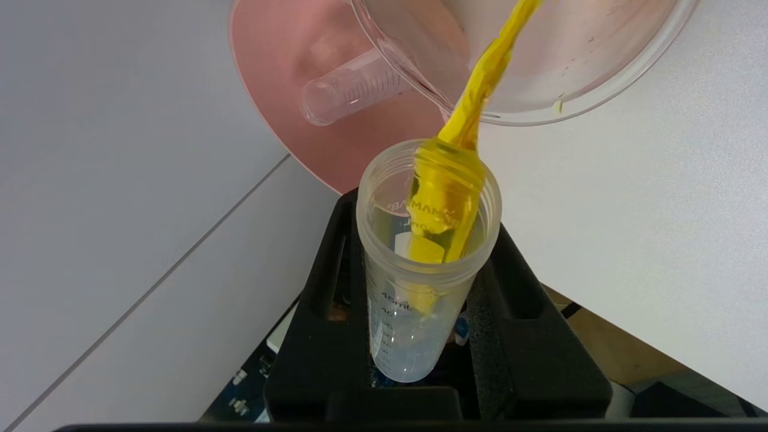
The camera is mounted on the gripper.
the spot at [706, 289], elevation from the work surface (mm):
0
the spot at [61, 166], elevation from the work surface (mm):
184
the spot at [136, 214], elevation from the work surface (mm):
174
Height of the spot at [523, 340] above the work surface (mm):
162
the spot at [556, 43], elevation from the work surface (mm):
0
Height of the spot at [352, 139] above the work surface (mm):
47
